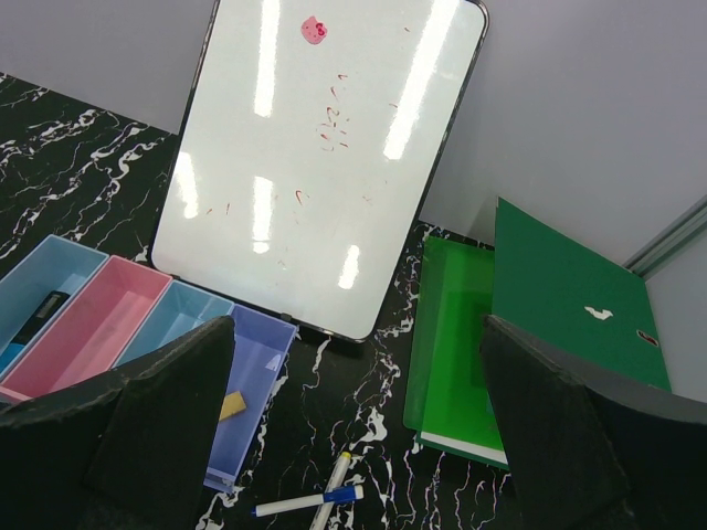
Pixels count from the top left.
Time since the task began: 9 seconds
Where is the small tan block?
The small tan block is in the purple bin.
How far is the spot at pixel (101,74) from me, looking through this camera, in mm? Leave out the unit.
665
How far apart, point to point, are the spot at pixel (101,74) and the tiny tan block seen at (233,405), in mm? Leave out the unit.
559
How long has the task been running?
9 seconds
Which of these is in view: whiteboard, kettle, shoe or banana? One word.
Whiteboard
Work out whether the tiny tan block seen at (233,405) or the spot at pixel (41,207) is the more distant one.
spot at pixel (41,207)
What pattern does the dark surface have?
It is black with white marble-like veins.
